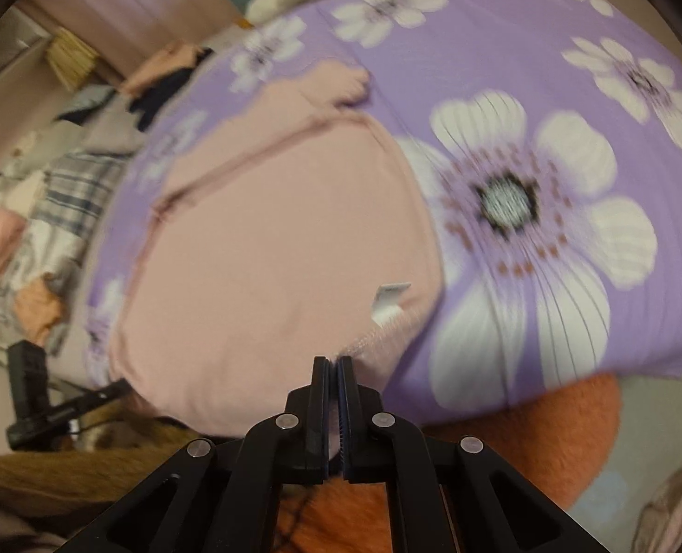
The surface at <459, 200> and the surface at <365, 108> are 165 millimeters apart.
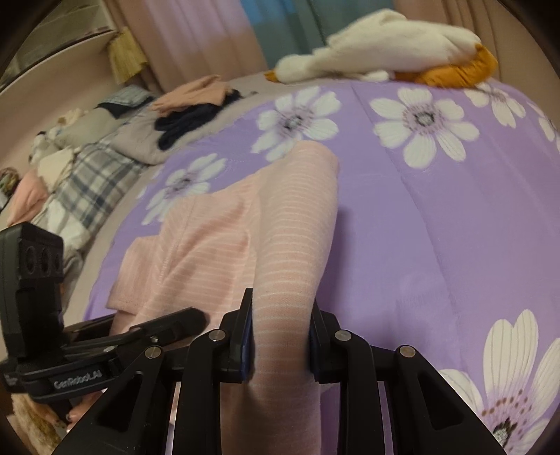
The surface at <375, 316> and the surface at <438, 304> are 66 millimeters apart.
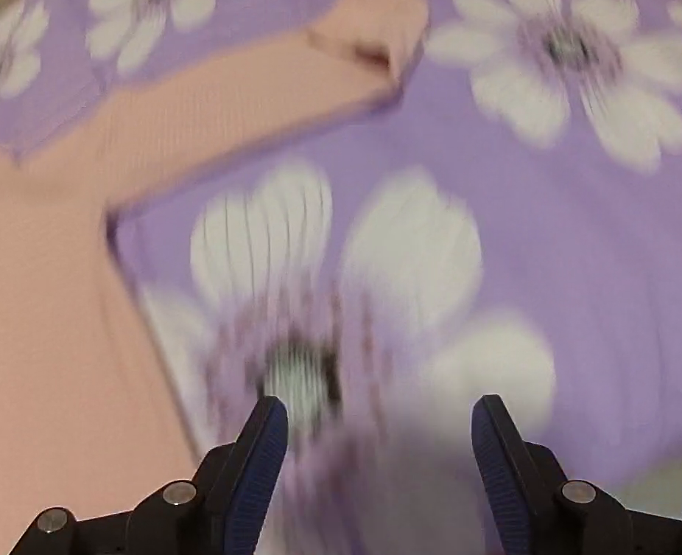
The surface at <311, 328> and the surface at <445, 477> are 92 millimeters apart.
